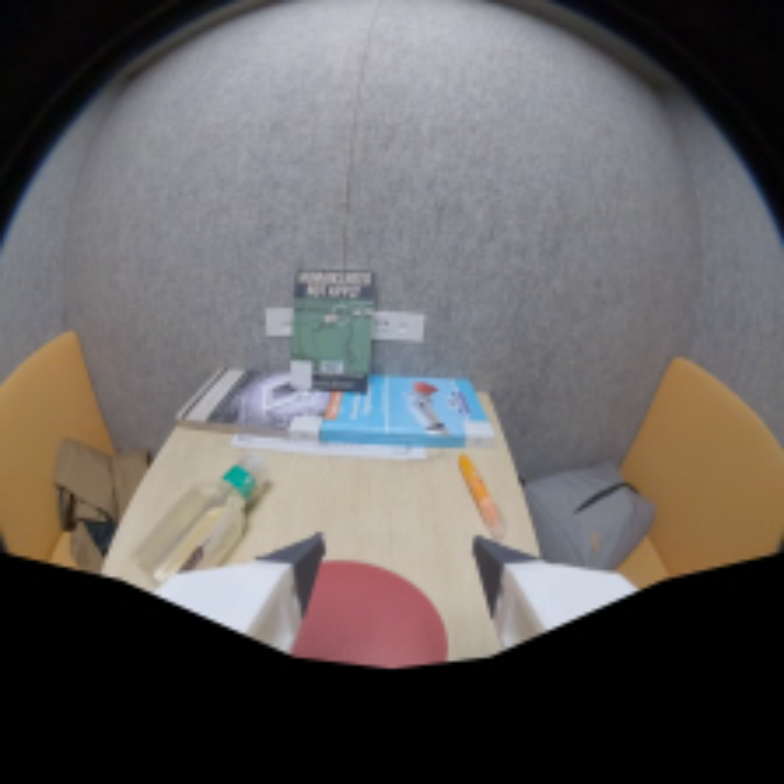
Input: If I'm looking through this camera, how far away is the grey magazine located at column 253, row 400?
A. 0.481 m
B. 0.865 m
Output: A
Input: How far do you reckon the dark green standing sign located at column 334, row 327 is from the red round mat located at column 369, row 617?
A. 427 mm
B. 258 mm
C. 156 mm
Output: A
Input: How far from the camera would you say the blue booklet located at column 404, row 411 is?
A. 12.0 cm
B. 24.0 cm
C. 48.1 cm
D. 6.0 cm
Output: C
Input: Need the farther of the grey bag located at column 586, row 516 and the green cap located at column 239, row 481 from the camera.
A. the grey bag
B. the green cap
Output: A
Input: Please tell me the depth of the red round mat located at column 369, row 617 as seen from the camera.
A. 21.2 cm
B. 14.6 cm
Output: A
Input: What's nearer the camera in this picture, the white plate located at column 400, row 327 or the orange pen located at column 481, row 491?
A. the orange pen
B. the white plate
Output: A
